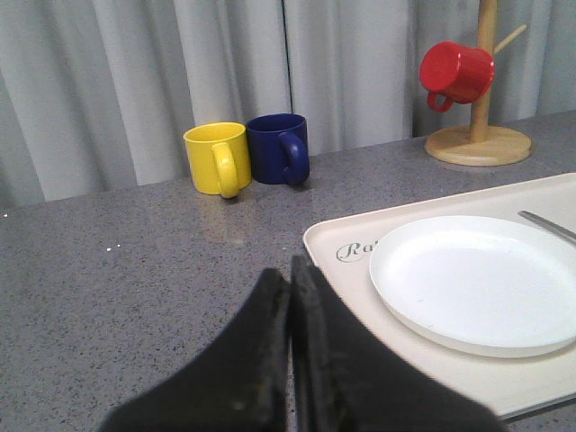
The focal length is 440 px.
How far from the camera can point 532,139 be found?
2.252ft

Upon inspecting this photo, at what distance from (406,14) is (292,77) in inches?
7.42

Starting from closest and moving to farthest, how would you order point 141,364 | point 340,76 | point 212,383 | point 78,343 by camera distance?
point 212,383
point 141,364
point 78,343
point 340,76

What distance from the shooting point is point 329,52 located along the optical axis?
67.2 cm

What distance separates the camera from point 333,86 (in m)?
0.692

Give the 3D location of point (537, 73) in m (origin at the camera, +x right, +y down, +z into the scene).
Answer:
(0.419, -0.206, 0.749)

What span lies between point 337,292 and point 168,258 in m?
0.198

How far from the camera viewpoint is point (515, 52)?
0.733 m

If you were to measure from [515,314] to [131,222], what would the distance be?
0.451 metres

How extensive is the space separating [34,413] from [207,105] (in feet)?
1.475

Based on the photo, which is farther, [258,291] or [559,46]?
[559,46]

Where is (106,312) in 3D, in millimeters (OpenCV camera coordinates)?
(-172, 110, 419)

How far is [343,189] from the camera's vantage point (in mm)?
603

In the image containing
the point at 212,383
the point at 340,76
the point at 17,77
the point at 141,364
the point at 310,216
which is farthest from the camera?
the point at 340,76

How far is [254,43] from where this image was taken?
0.640 m

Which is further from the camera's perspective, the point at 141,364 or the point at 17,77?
the point at 17,77

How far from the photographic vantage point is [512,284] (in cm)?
38.9

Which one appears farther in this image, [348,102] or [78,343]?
[348,102]

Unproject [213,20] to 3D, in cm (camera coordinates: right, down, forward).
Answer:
(-10.5, -24.6, 62.1)

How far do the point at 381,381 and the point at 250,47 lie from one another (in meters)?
0.632

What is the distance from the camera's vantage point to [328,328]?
0.084 metres

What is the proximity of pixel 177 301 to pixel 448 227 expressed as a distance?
28.5cm

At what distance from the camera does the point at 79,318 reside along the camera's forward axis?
41.7 cm
